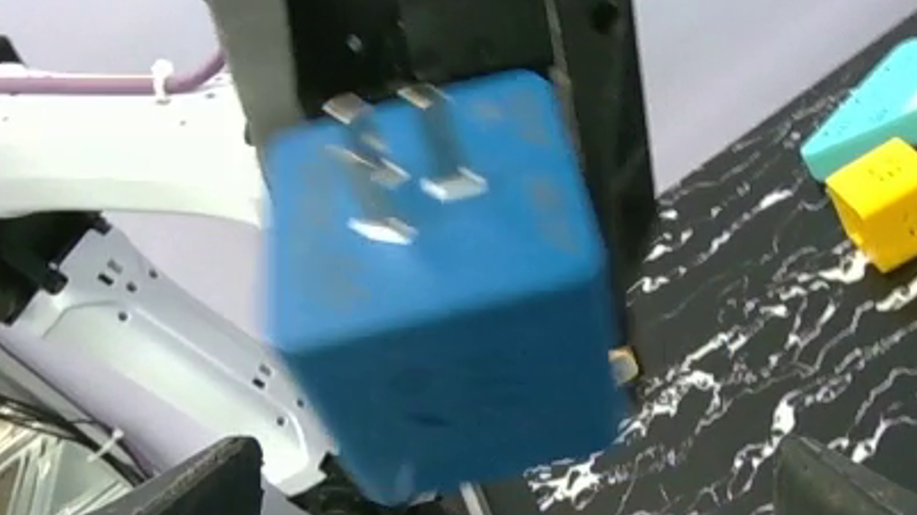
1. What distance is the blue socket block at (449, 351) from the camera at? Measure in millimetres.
154 mm
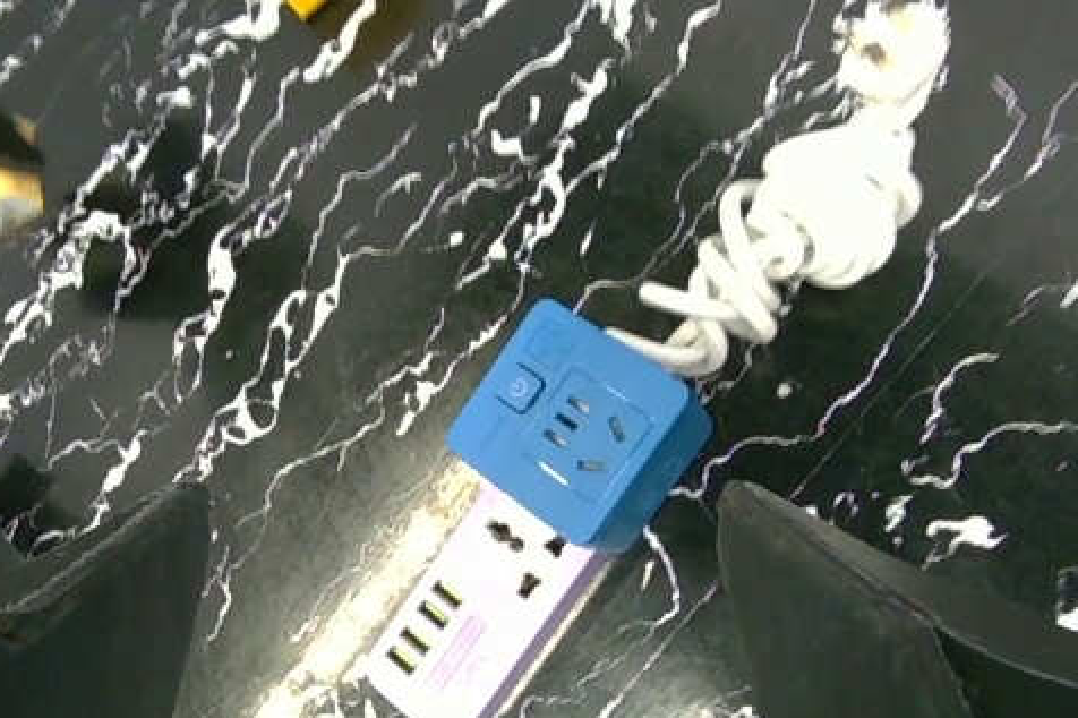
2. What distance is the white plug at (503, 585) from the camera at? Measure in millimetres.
331 mm
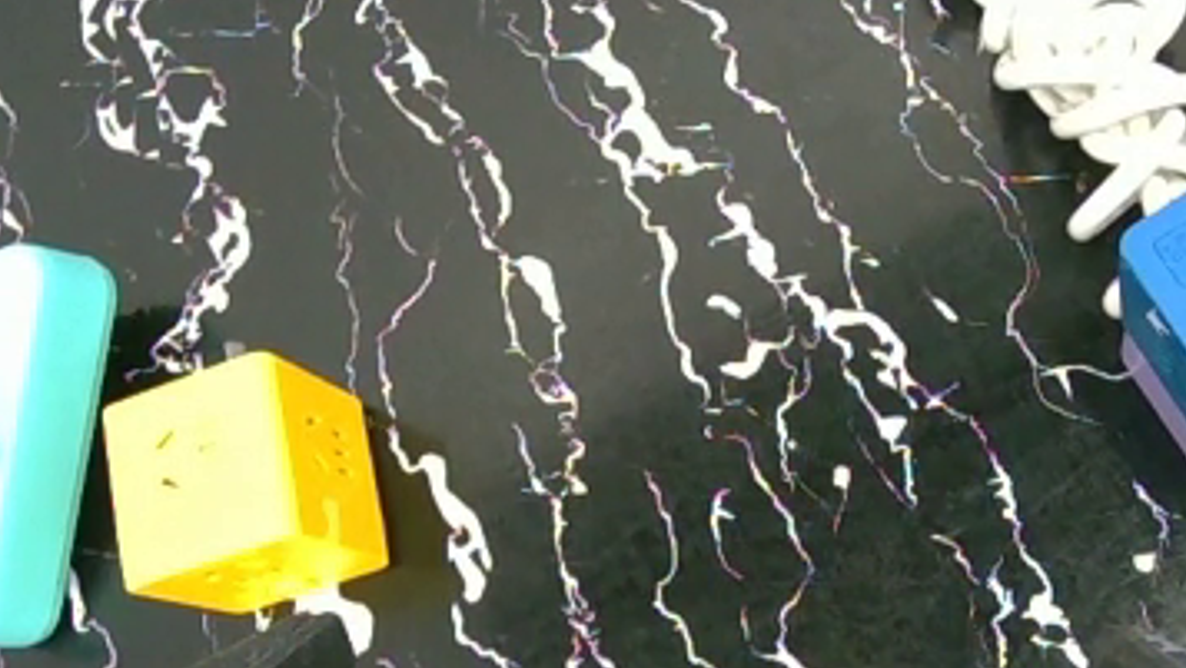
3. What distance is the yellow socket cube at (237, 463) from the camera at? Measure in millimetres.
375 mm
